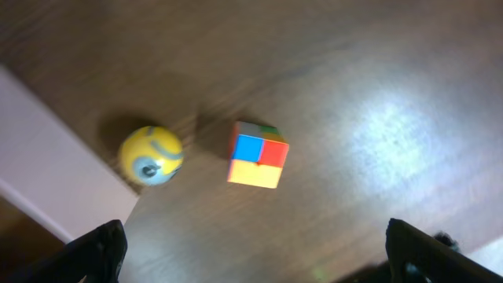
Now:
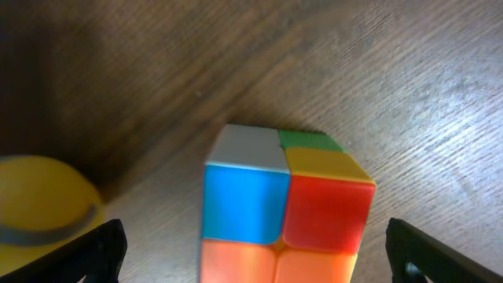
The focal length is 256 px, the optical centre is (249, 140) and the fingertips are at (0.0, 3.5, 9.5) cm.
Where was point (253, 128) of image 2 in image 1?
[248, 123]
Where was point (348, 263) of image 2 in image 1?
[279, 170]
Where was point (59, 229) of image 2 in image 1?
[174, 155]
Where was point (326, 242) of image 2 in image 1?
[272, 162]
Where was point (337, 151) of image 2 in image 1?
[278, 134]
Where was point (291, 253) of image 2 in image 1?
[262, 165]
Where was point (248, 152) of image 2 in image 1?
[250, 132]
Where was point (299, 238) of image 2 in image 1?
[264, 160]
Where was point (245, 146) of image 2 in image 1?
[248, 130]
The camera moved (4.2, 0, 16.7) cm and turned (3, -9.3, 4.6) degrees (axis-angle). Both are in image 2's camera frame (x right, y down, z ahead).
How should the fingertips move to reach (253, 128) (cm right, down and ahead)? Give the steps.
In image 1: (248, 123)
Lens distortion: small
Corrected for the turn = (248, 123) rotated by (-3, 9.3, -4.6) degrees = (289, 135)
Parallax in x = 289 - 253 = 36 px
Pixels from centre = 289 - 249 = 40 px
Depth = (focal length · move right - pixels from centre · move ahead) / parallax = (256 · 4.2 - 40 · 16.7) / 36 = (1075.2 - 668) / 36 = 407.2 / 36 = 11.3 cm
Right of the camera = (x - centre x) · depth / focal length = (253 - 249) · 11.3 / 256 = 0.2 cm
Down from the camera = (y - centre y) · depth / focal length = (128 - 140) · 11.3 / 256 = -0.5 cm
From the fingertips = (right, down, depth) - fingertips = (0.2, -0.5, 11.3) - (0.0, 3.5, 9.5) = (0.2, -4.0, 1.8) cm
Between the fingers? no
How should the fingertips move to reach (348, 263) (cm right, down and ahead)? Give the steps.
In image 1: (279, 170)
Lens distortion: small
Corrected for the turn = (279, 170) rotated by (-3, 9.3, -4.6) degrees = (326, 181)
Parallax in y = 181 - 263 = -82 px
Pixels from centre = 181 - 140 = 41 px
Depth = (focal length · move down - pixels from centre · move ahead) / parallax = (256 · 0 - 41 · 16.7) / (-82) = (0 - 684.7) / (-82) = -684.7 / (-82) = 8.4 cm
Right of the camera = (x - centre x) · depth / focal length = (348 - 249) · 8.4 / 256 = 3.2 cm
Down from the camera = (y - centre y) · depth / focal length = (263 - 140) · 8.4 / 256 = 4.0 cm
From the fingertips = (right, down, depth) - fingertips = (3.2, 4.0, 8.4) - (0.0, 3.5, 9.5) = (3.2, 0.5, -1.1) cm
Between the fingers? maybe
